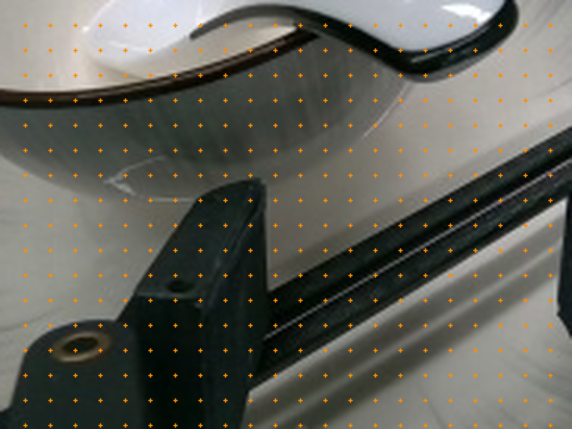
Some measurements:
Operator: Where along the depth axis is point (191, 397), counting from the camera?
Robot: 6.9 cm.
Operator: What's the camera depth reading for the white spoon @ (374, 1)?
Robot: 7.6 cm.
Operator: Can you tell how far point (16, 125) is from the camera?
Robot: 10.1 cm.
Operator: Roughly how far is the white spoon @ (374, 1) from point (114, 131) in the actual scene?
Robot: 4.4 cm.
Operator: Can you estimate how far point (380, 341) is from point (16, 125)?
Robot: 8.0 cm.
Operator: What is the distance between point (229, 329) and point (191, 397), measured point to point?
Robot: 0.8 cm.
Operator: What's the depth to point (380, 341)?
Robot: 13.4 cm.
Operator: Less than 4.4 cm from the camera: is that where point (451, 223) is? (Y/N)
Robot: N.
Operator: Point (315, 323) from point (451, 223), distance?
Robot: 2.4 cm.
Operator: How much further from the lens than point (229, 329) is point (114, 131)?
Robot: 2.5 cm.
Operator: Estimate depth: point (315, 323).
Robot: 8.4 cm.
